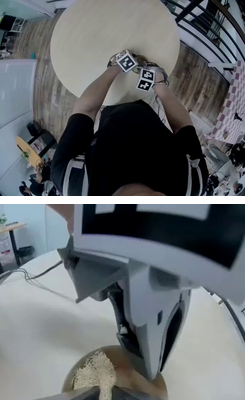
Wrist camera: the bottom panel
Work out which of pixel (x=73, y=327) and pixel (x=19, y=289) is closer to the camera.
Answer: pixel (x=73, y=327)
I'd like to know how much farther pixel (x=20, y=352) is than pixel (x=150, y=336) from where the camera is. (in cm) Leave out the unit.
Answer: 2.4
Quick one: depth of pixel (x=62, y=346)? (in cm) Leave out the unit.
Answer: 14.5
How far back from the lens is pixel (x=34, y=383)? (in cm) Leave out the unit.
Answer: 9.0
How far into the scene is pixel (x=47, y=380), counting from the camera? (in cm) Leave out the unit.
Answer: 10.1
